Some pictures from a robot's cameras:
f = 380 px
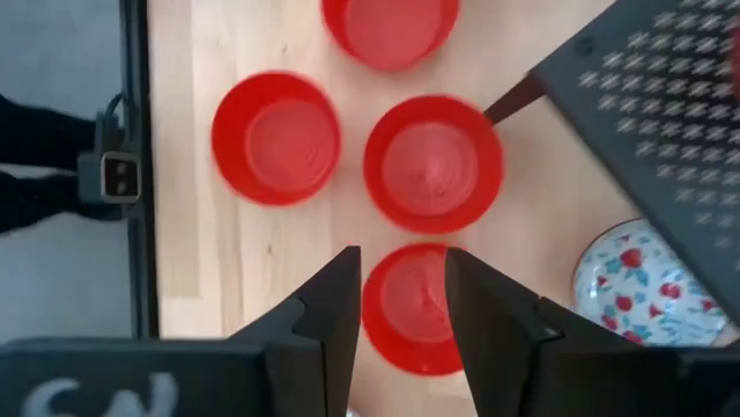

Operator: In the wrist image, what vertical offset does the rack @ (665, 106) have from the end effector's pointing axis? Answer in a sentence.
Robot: From the hand camera's perspective, the rack @ (665, 106) is offset from the gripper centerline by 3.7 cm up.
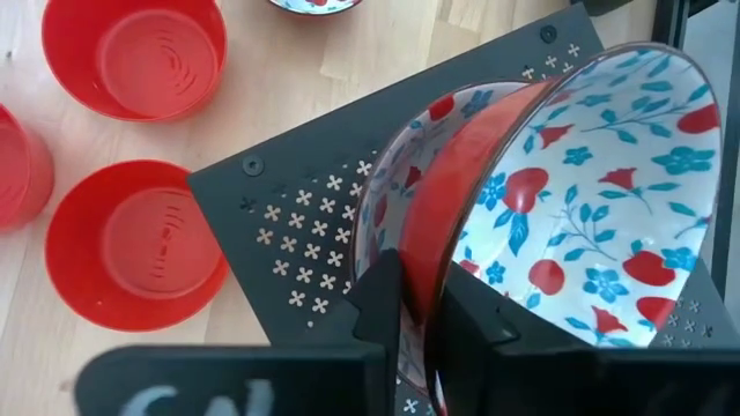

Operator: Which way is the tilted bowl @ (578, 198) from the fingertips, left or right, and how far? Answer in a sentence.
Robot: In the left-right direction, the tilted bowl @ (578, 198) is displaced from the claw by 7.5 cm to the right.
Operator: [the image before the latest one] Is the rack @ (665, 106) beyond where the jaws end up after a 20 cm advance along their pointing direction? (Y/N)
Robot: N.
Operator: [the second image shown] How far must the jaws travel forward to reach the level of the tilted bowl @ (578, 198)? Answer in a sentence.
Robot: Along the tool axis, the tilted bowl @ (578, 198) sits beyond the tool tip by 4.9 cm.
